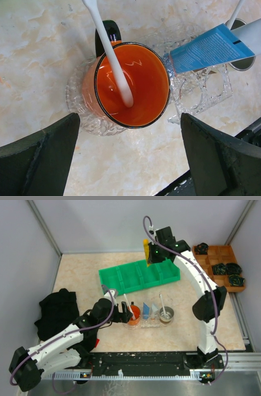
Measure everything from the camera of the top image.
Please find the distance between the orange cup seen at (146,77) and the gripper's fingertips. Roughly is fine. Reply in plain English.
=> The straight-line distance between the gripper tips and the orange cup seen at (146,77) is 9 cm.
